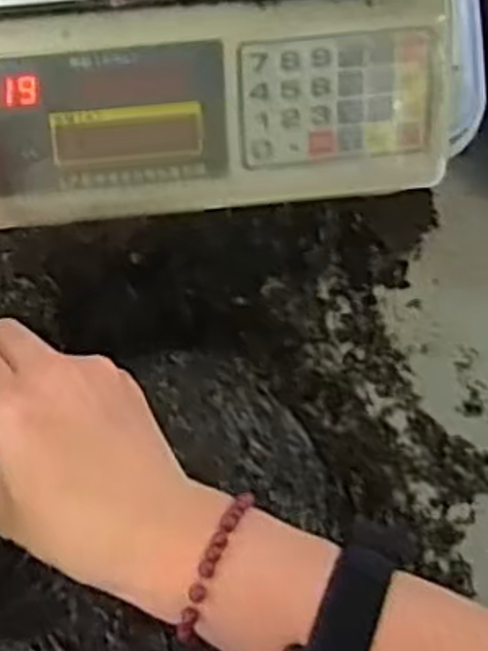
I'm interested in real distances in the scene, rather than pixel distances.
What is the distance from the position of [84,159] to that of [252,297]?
24.2cm

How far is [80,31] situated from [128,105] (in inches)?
1.95

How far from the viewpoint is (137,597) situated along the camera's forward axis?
379mm

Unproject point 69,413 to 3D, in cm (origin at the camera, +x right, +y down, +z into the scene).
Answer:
(-6.9, 3.4, 37.9)

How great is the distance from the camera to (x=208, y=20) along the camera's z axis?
50.1 cm

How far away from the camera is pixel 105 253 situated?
2.326ft

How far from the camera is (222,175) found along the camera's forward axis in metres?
0.55

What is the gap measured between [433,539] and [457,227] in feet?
0.77

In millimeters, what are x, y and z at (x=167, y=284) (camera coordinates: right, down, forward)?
(-58, -32, 724)

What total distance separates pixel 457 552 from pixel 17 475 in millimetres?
454

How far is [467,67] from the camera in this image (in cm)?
62.6

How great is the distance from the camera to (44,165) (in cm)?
52.9

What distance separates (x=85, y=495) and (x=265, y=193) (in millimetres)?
239

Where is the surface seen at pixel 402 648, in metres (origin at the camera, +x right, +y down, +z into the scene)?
(0.053, 0.110, 0.360)

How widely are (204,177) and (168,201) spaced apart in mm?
25

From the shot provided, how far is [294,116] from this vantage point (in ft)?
1.76

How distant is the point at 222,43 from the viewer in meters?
0.51

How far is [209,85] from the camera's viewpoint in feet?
1.71
